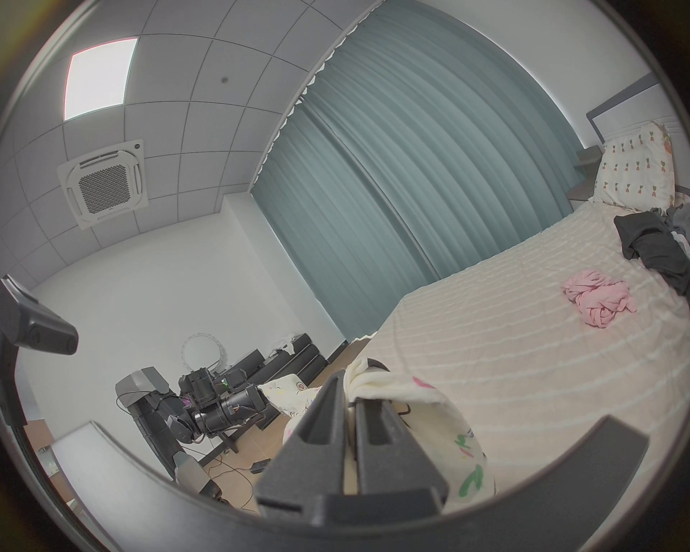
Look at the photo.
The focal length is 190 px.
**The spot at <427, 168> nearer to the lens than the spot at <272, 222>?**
Yes.

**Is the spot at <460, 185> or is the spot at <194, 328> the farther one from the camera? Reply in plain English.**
The spot at <194, 328>, it's more distant.

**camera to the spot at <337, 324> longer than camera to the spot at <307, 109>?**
Yes.

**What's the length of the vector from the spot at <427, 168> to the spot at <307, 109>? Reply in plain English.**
Roughly 1.53 m.

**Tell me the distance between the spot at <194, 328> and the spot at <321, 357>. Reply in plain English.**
The distance is about 1.69 m.

